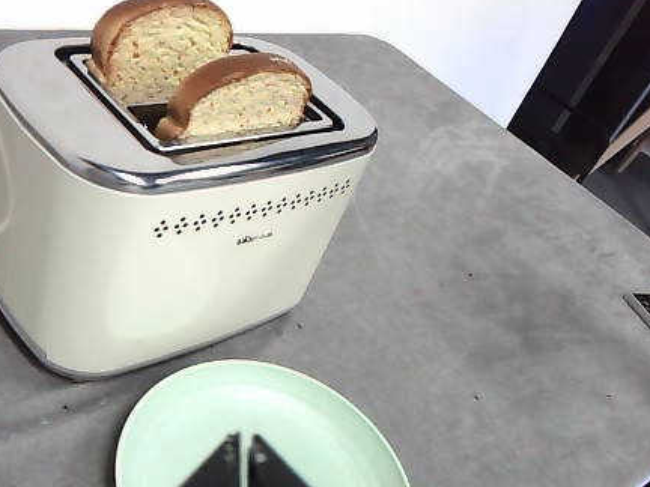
- wrist-cam end effector alignment to the bread at (158,45) (centimeters; use signs: + is right and down): [-5, -8]
